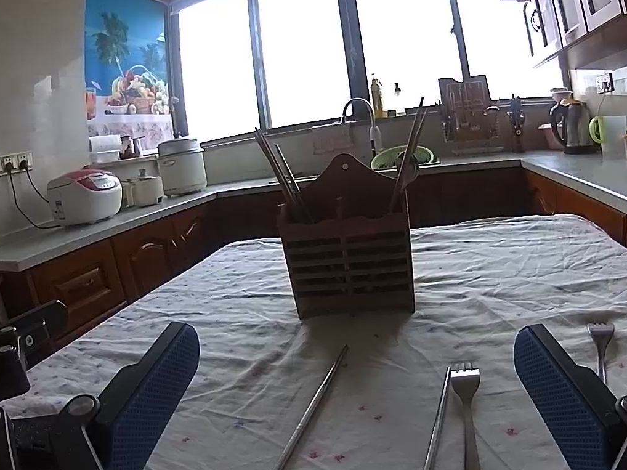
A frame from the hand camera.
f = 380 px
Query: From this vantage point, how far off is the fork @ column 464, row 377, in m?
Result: About 0.267 metres
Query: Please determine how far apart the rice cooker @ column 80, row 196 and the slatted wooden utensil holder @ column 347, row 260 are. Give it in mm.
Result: About 1285 millimetres
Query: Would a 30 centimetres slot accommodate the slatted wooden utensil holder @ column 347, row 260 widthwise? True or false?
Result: True
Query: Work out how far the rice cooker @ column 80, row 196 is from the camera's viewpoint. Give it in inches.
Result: About 46.3 inches
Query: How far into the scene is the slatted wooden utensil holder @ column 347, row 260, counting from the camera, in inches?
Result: About 16.8 inches
